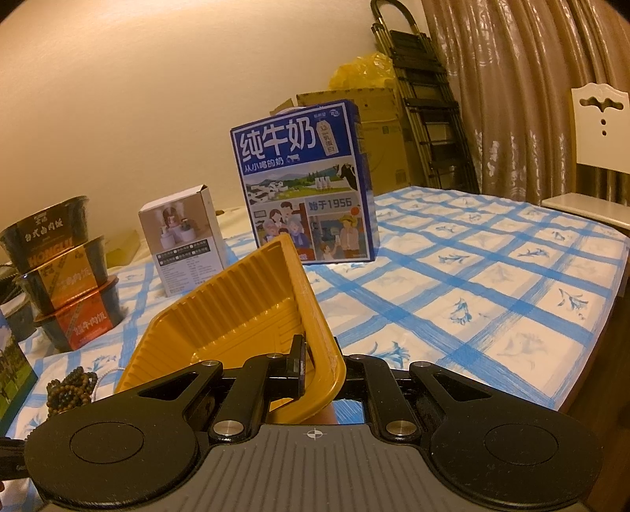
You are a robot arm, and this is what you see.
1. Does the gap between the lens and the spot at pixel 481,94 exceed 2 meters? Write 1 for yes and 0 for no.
0
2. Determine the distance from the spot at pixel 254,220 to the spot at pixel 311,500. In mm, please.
546
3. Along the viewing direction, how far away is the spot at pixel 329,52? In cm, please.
127.9
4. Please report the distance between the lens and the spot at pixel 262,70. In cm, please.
118.8
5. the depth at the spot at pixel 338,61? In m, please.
1.313
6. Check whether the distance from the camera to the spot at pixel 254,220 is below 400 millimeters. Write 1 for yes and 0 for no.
0
